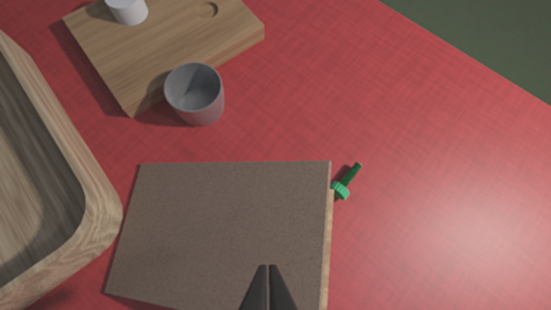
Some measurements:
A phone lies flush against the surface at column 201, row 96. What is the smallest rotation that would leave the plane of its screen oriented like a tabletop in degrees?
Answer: 0
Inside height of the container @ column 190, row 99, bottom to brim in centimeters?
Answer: 3.8
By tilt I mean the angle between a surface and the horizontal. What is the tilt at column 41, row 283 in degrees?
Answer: 90
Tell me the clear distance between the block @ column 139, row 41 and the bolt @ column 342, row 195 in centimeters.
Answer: 17.7
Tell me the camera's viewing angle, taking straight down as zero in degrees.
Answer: 20
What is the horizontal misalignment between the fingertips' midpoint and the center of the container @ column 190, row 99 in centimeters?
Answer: 17.4
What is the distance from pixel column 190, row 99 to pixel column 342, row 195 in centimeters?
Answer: 18.4
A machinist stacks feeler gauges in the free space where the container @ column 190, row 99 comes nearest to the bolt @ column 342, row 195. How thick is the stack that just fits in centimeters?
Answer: 12.9
